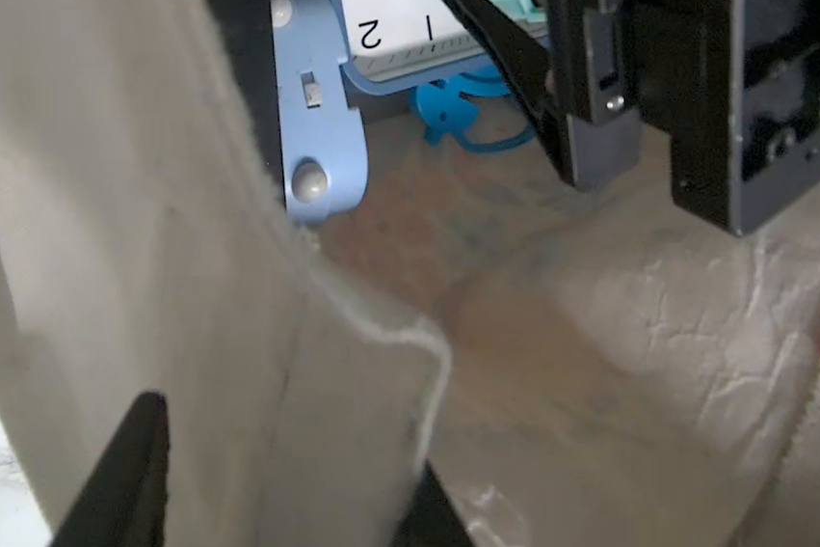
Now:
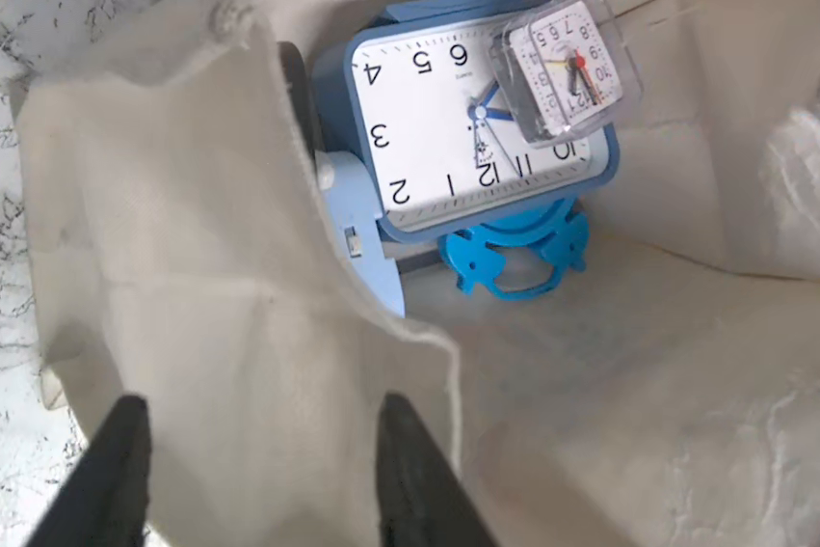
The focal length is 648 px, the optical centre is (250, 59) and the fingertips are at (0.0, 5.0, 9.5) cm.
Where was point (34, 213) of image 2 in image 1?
out of view
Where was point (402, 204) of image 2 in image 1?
[371, 48]
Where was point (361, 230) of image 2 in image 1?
[321, 76]
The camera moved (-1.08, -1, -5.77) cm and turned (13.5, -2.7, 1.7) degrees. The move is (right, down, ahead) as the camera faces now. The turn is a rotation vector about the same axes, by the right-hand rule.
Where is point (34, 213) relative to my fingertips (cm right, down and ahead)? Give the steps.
Match in image 1: out of view, so can't triangulate
Estimated depth ≈ 30.4 cm
Right of the camera ≈ -10.2 cm
Down from the camera ≈ 6.8 cm
Offset = (right, down, depth) − fingertips = (-10.2, 6.8, 30.4) − (0.0, 5.0, 9.5) = (-10.2, 1.8, 20.9) cm
Between the fingers? no
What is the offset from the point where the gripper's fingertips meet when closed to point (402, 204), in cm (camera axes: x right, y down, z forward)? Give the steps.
Match in image 1: (371, 48)
Lens distortion: small
Without the rotation = (371, 48) rotated by (-13.5, 2.7, -1.7) degrees = (408, 199)
Shift in x = 408 − 402 = 6 px, too small to triangulate
Estimated depth ≈ 30.9 cm
Right of the camera ≈ 7.2 cm
Down from the camera ≈ 6.5 cm
Offset = (right, down, depth) − fingertips = (7.2, 6.5, 30.9) − (0.0, 5.0, 9.5) = (7.2, 1.5, 21.4) cm
Between the fingers? no
